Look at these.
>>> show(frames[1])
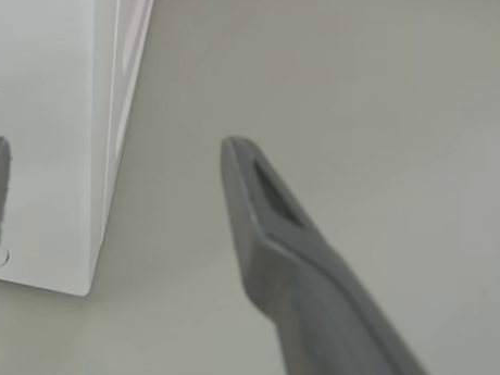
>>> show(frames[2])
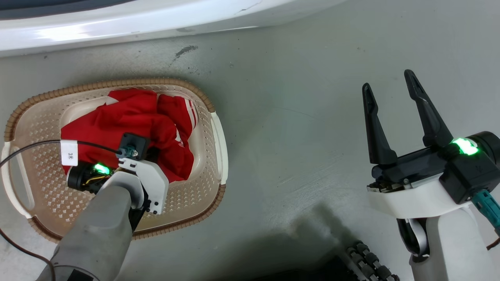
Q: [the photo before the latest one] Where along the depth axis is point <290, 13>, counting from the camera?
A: That's 70.3 cm.
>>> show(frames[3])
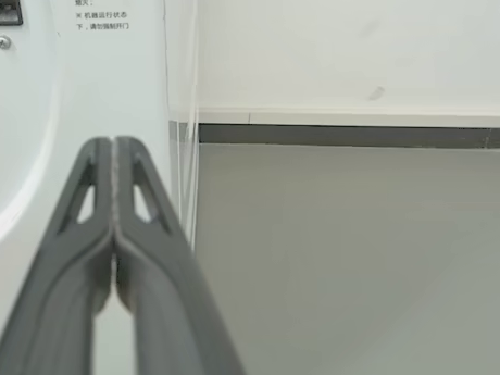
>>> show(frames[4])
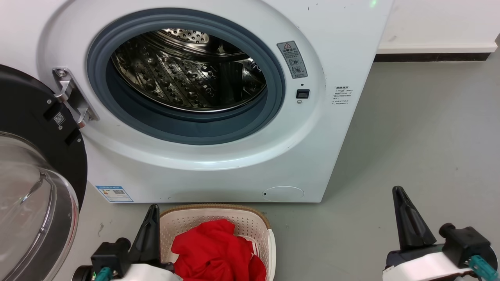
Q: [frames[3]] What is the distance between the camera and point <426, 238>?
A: Somewhere near 88.4 cm.
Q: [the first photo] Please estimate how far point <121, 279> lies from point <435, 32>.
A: Close to 51.7 cm.
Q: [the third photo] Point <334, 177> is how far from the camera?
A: Approximately 99.1 cm.
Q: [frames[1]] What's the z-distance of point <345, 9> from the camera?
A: Its depth is about 72.7 cm.
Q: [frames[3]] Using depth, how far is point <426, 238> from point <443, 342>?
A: Looks like 18.4 cm.
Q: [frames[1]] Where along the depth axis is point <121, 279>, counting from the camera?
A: Around 45.3 cm.
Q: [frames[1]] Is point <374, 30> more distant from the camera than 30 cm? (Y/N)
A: Y
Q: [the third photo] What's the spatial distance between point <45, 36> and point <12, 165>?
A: I get 10.9 cm.
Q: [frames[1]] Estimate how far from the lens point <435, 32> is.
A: Estimated at 73.3 cm.
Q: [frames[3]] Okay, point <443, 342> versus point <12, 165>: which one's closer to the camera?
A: Point <12, 165> is nearer the lens.
